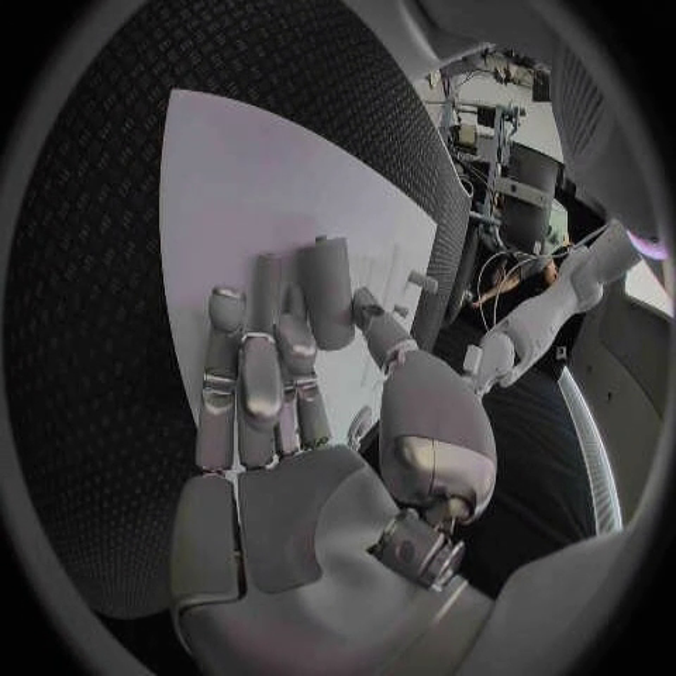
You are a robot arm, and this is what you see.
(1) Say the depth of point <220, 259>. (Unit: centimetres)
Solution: 9.2
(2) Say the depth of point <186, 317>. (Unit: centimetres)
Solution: 8.8
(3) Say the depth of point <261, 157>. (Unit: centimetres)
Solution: 8.4
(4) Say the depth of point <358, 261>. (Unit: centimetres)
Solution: 17.2
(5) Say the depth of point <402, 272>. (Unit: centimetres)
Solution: 24.4
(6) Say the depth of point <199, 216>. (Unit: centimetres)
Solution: 7.5
